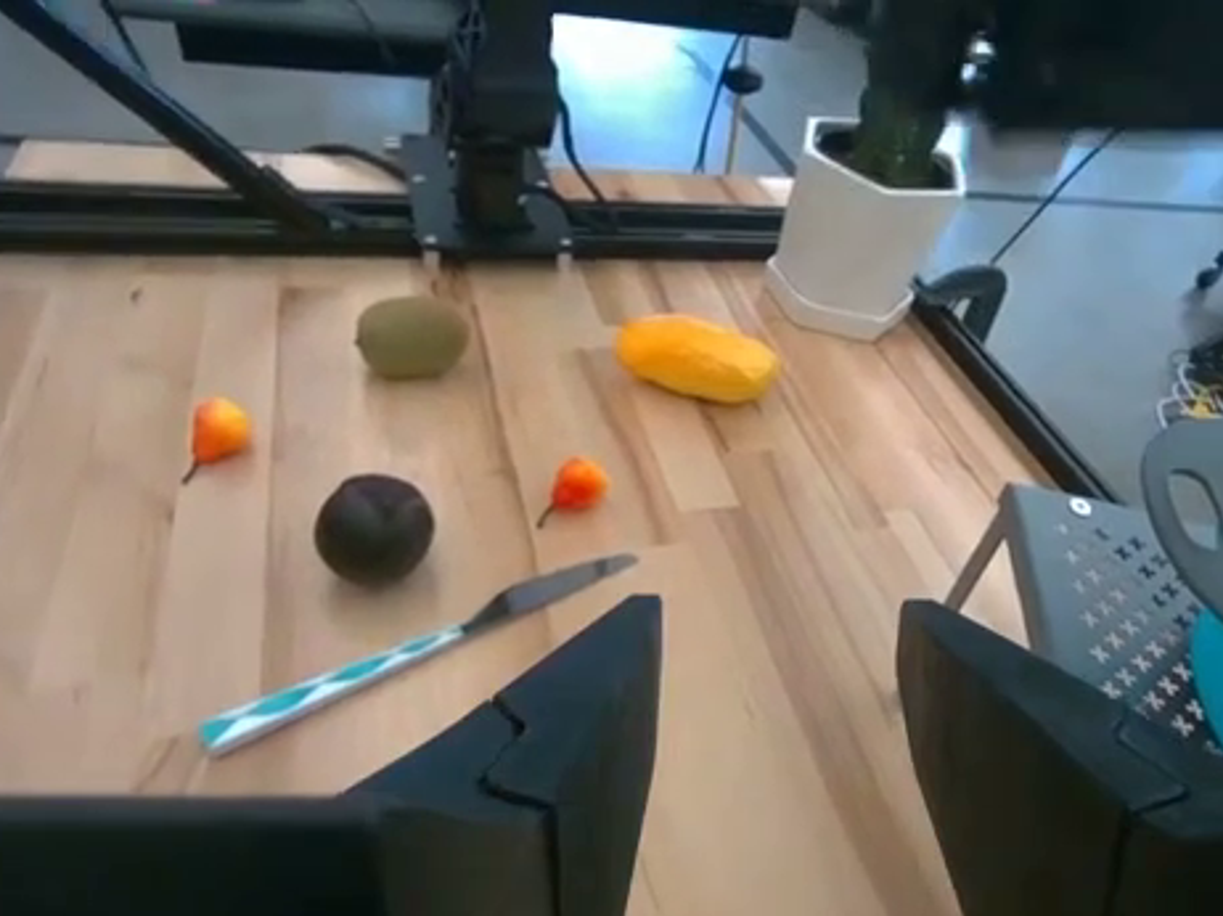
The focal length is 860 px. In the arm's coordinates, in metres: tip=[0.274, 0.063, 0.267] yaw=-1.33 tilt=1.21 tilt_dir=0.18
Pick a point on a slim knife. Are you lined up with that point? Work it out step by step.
Slim knife: at (279, 710)
Spot straight below the gripper: below the image
Error right in the image ≈ -0.163 m
Error up in the image ≈ 0.145 m
Image right, in the arm's axes = (cos(yaw), sin(yaw)) = (cos(-1.33), sin(-1.33)) = (0.238, -0.971)
Image up, in the arm's axes = (-sin(yaw), cos(yaw)) = (0.971, 0.238)
Move = error right · image right + error up · image up = -0.163 · (0.238, -0.971) + 0.145 · (0.971, 0.238) = (0.102, 0.193) m
Target = tip + move = (0.274, 0.063) + (0.102, 0.193) = (0.376, 0.256) m
Distance to move = √(0.102² + 0.193²) = 0.218 m
Lined up (within 0.02 m)? 0.218 ≥ 0.02, so no
